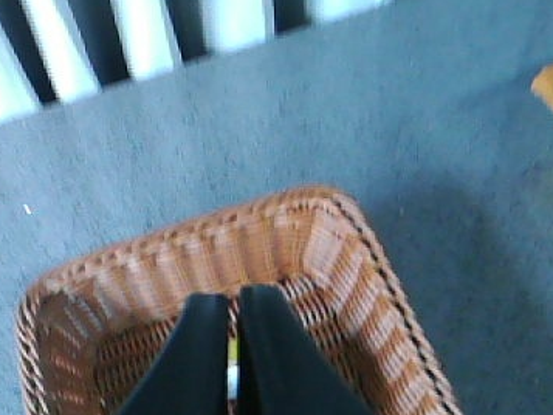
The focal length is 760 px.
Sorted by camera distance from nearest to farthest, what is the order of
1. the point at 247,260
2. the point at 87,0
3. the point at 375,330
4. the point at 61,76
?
the point at 375,330 → the point at 247,260 → the point at 87,0 → the point at 61,76

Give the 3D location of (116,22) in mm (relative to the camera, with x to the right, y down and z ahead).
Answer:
(-138, -160, 643)

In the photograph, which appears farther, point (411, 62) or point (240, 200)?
point (411, 62)

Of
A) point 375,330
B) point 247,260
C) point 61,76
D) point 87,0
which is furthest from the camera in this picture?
point 61,76

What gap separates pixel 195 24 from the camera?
2.208 feet

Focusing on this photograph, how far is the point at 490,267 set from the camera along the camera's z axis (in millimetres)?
573

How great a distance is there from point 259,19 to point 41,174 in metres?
0.236

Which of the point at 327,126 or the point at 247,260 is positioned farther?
the point at 327,126

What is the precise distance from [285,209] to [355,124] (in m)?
0.155

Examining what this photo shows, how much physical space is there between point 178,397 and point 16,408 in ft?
1.617

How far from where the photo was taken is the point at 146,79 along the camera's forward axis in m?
0.696

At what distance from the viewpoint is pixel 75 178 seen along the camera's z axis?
641mm

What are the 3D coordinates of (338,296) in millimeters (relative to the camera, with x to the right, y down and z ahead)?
(43, 61, 536)

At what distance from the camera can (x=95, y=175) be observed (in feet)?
2.103

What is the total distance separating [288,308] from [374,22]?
65.0 centimetres

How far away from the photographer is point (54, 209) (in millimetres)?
624

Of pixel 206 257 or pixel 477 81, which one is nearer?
pixel 206 257

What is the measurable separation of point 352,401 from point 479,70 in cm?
64.1

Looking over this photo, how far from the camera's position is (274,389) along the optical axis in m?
0.085

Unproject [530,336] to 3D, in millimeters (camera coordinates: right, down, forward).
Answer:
(174, 88, 539)

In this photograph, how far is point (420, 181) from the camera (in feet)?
2.036

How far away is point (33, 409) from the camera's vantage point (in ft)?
1.519

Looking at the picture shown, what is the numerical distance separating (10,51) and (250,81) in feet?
0.691
